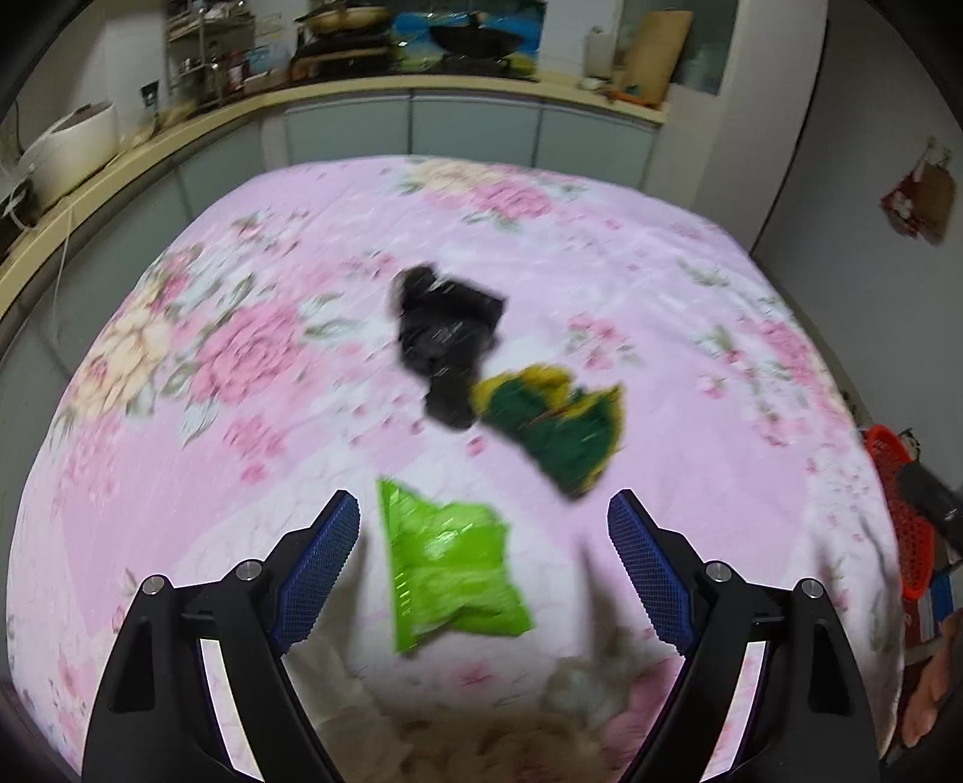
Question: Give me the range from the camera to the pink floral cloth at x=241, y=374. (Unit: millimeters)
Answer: ~175 mm

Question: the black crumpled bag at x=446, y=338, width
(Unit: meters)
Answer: ~0.044 m

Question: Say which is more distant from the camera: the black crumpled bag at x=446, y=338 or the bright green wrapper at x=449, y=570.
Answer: the black crumpled bag

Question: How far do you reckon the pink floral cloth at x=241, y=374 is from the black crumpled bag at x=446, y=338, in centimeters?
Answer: ~11.9 cm

